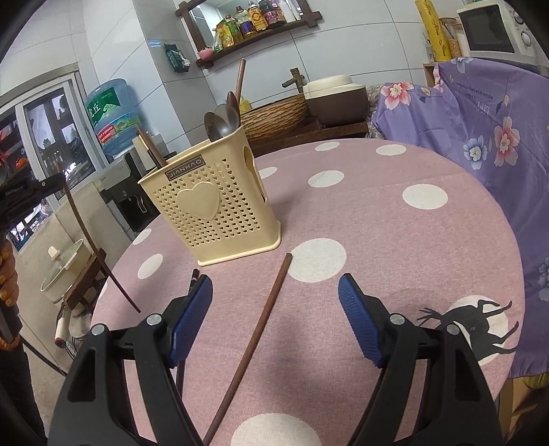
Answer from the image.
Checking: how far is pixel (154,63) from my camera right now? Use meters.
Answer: Pixel (154,63) sits about 0.689 m away.
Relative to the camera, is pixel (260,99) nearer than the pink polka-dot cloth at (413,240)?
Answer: no
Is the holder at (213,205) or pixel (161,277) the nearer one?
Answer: The holder at (213,205) is nearer the lens.
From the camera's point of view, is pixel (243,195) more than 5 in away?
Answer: yes
